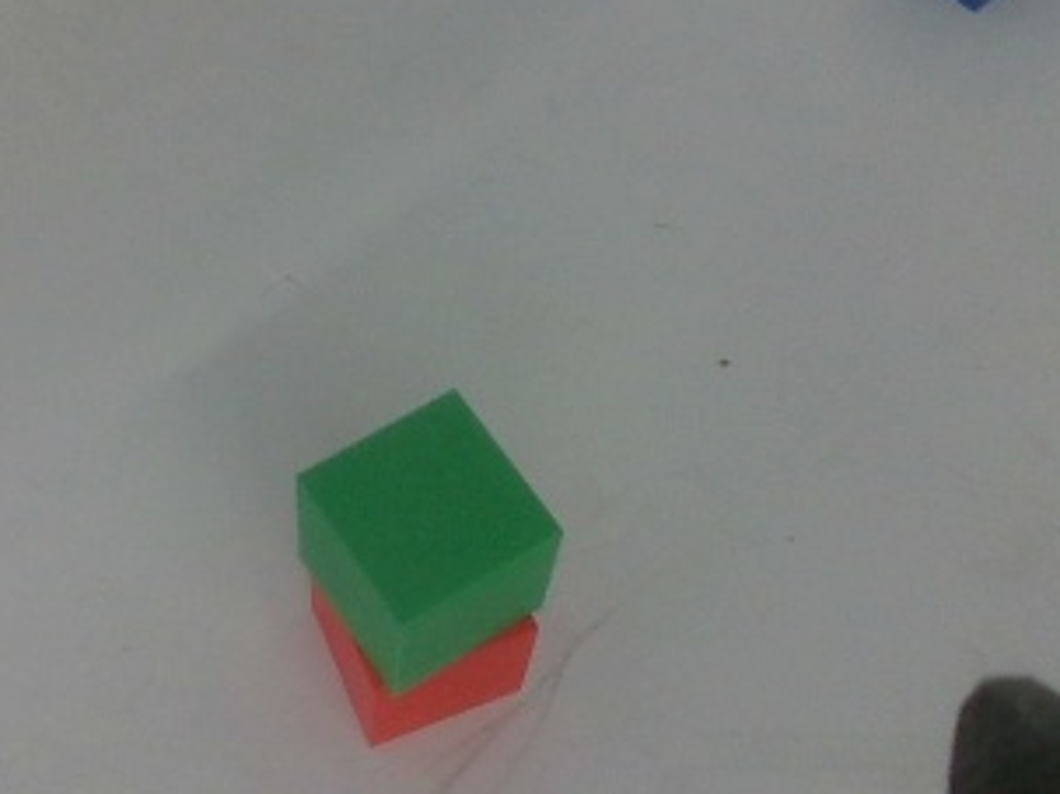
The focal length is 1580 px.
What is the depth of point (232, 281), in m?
0.584
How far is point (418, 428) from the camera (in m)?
0.423
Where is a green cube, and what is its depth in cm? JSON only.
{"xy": [425, 526], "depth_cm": 41.2}
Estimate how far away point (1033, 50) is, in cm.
63.9
